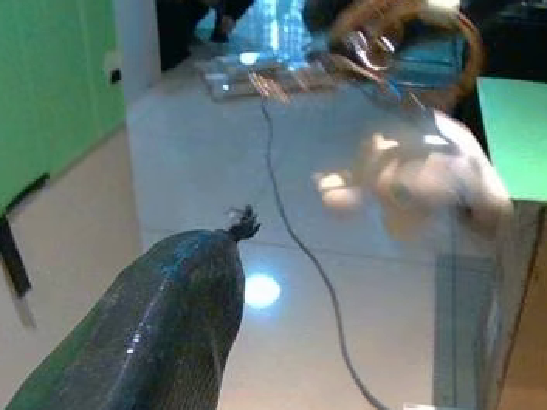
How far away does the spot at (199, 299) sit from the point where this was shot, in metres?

0.082m

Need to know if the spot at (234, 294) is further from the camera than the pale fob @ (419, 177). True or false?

false

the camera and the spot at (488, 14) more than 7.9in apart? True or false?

false

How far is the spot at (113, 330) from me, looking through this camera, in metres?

0.071m

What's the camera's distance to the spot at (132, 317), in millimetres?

72mm

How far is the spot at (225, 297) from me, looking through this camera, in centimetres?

9.3cm

